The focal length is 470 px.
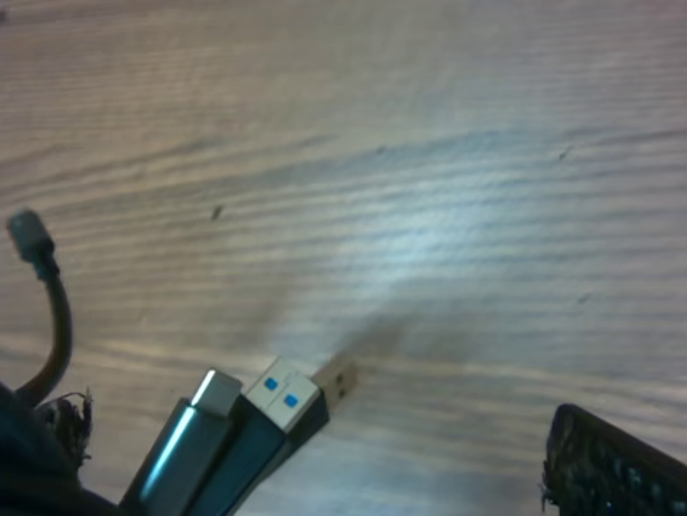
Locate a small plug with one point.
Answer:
(27, 230)

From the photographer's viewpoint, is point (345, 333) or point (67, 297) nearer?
point (345, 333)

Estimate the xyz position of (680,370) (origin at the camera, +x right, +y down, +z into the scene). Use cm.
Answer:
(15.5, 5.2, 21.7)

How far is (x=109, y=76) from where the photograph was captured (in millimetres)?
281

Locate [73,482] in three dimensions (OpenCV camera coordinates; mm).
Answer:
(-51, 42, 86)

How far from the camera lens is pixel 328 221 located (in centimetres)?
25.0

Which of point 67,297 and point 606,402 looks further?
point 67,297

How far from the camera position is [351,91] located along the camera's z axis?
0.833ft

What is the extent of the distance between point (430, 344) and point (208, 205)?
14.4 cm

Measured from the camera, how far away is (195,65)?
0.891ft

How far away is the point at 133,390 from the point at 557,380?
0.227m

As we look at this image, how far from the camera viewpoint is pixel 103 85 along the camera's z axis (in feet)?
0.923

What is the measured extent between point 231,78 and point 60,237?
0.469 ft

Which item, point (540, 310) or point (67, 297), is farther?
point (67, 297)

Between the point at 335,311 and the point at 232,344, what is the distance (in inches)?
2.39

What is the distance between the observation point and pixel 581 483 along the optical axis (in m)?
0.086

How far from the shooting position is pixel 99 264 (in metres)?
0.272

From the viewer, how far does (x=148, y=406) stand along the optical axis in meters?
0.260
